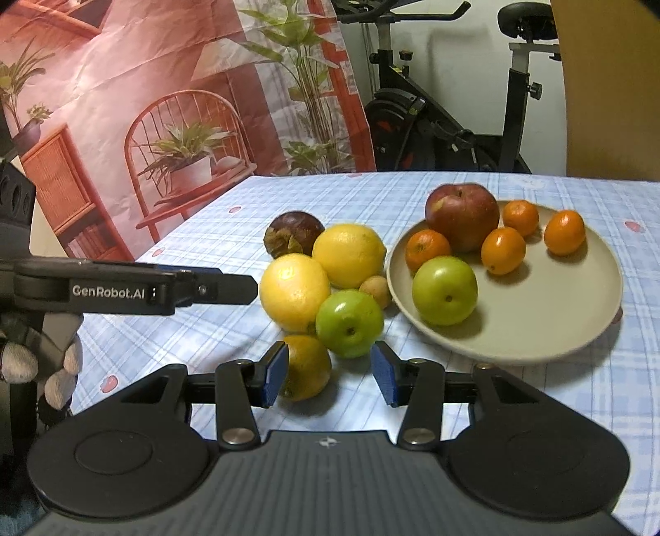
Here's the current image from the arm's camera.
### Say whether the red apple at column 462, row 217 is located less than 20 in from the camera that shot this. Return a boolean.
true

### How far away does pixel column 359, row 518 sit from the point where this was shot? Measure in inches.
1.4

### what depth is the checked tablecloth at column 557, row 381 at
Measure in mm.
141

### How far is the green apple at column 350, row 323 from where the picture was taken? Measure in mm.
187

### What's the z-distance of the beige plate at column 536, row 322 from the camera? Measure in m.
0.175

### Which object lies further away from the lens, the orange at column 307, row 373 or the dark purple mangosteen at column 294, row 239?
dark purple mangosteen

